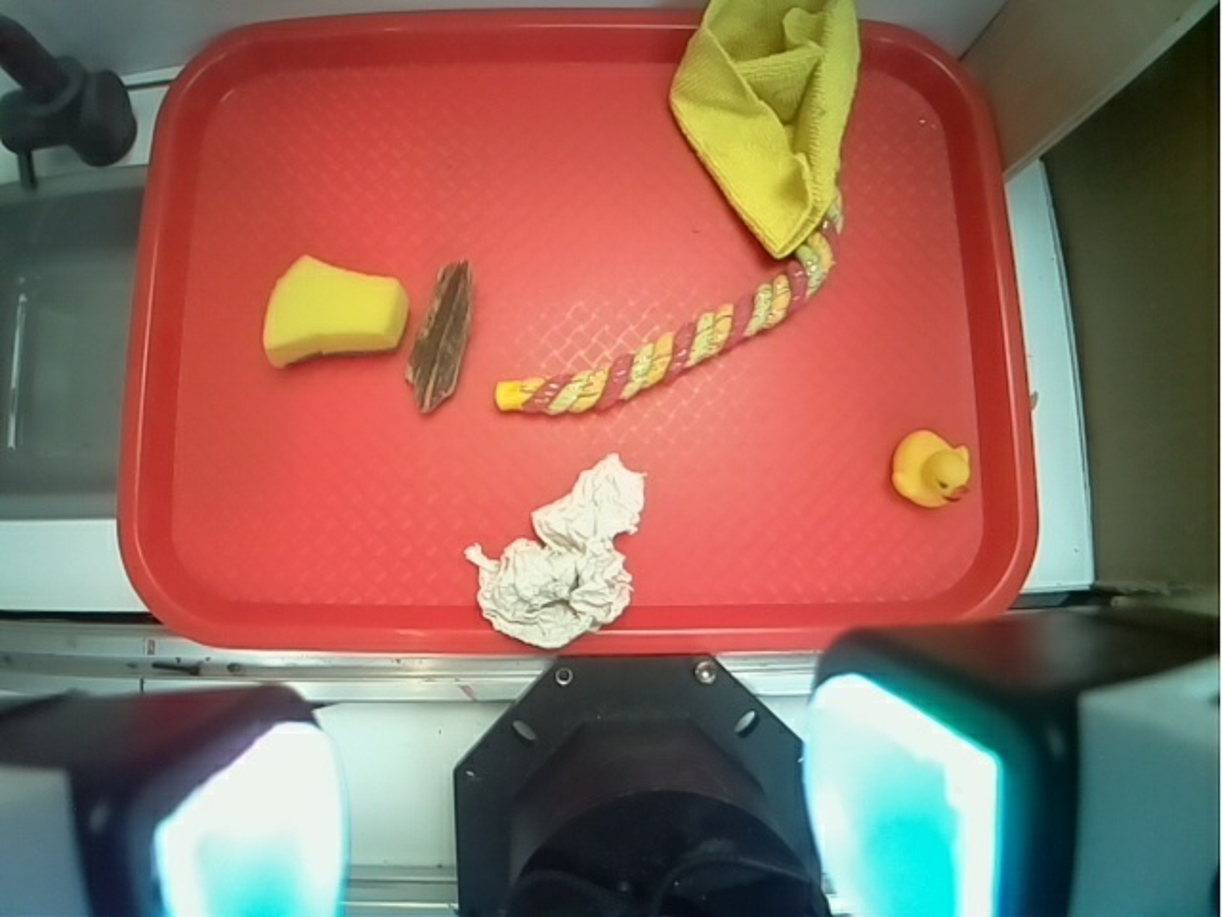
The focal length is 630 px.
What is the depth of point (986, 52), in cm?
29.6
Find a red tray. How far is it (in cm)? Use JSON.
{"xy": [209, 476], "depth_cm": 28.8}
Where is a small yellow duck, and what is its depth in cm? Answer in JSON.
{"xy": [928, 469], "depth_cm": 27.6}
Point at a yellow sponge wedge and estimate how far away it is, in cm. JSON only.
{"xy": [333, 310], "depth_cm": 27.5}
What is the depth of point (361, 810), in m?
0.280
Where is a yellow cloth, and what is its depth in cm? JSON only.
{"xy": [770, 106], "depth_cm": 29.9}
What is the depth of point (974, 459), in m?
0.296
